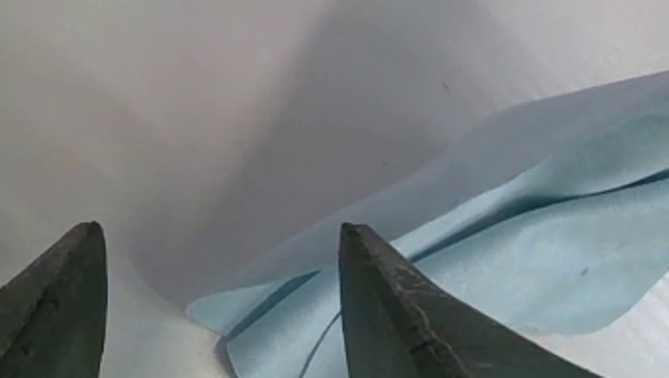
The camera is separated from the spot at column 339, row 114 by 8 inches.
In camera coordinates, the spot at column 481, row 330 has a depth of 4 inches.
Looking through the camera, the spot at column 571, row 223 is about 8 inches away.
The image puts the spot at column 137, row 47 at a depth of 7 inches.
